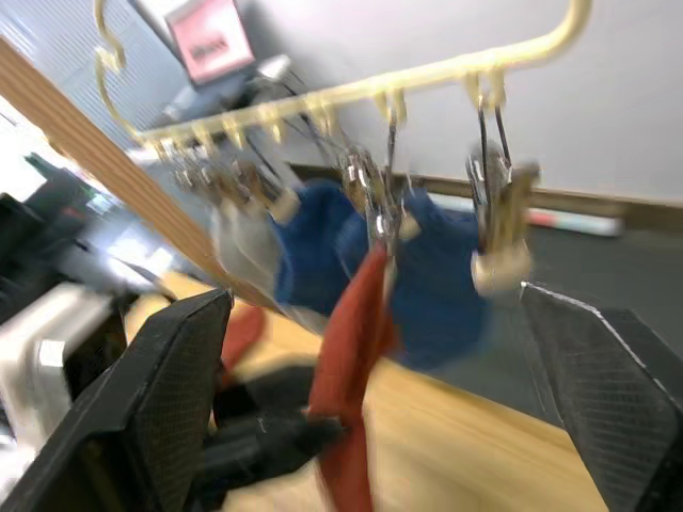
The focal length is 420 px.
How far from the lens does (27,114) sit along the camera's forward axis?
0.469 m

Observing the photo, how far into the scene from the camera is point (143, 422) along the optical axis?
0.202 feet

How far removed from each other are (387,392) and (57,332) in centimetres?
27.7

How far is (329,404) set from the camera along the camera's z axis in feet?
0.524

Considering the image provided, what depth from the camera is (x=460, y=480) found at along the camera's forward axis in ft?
0.959

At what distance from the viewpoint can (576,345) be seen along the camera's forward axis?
8.1cm

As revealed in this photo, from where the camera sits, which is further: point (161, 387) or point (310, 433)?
point (310, 433)

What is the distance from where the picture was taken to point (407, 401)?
348mm

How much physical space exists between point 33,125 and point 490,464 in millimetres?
582

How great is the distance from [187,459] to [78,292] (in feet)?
0.344

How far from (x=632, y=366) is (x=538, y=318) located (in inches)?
1.21

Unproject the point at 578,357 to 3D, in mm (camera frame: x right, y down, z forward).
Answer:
(46, 20, 80)

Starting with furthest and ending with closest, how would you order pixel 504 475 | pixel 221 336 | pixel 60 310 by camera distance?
pixel 504 475
pixel 60 310
pixel 221 336

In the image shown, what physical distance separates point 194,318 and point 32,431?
3.70 inches

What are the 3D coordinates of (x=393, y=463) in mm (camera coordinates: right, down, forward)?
(40, 162, 321)

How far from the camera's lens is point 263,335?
481 millimetres

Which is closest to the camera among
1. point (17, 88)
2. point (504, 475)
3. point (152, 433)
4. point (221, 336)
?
point (152, 433)

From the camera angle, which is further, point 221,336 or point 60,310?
point 60,310

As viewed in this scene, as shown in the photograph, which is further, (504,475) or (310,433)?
(504,475)

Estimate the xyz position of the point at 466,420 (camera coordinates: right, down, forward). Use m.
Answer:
(0.095, 0.126, 0.315)

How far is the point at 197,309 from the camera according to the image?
0.282 ft

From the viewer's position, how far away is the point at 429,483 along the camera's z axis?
30.0 centimetres

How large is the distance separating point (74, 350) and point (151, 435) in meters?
0.094
